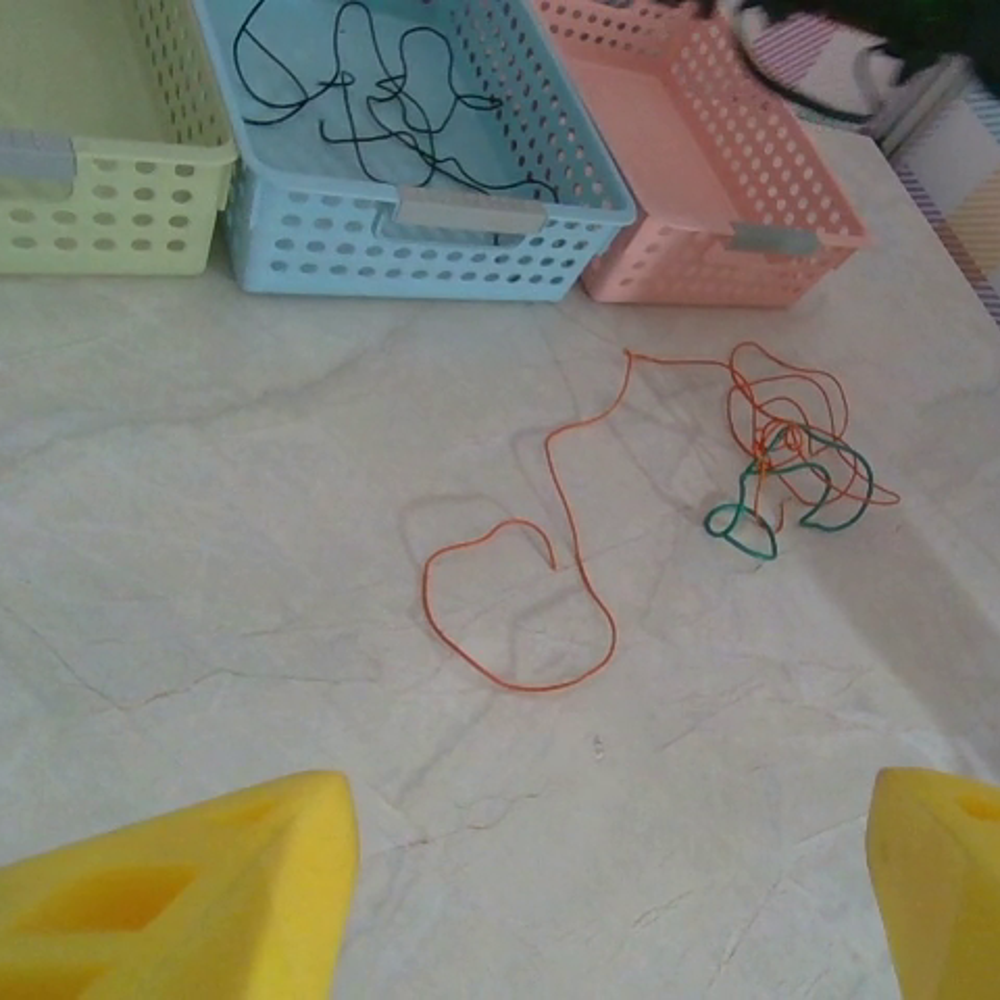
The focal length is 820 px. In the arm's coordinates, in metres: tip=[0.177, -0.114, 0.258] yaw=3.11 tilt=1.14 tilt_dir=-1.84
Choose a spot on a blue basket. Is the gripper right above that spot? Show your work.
Blue basket: at (317, 228)
Where the gripper would land: (270, 995)
Error right in the picture ≈ -0.055 m (measured in the arm's xy plane; from this camera angle, the point appears right of the landing spot)
Error up in the picture ≈ 0.299 m
Picture right, in the arm's axes = (cos(yaw), sin(yaw)) = (cos(3.11), sin(3.11)) = (-1.000, 0.032)
Picture up, in the arm's axes = (-sin(yaw), cos(yaw)) = (-0.032, -1.000)
Move = error right · picture right + error up · picture up = -0.055 · (-1.000, 0.032) + 0.299 · (-0.032, -1.000) = (0.045, -0.301) m
Target = tip + move = (0.177, -0.114) + (0.045, -0.301) = (0.222, -0.415) m
Length of the move = √(0.045² + (-0.301)²) = 0.304 m
Lined up (within 0.02 m)? 0.304 ≥ 0.02, so no
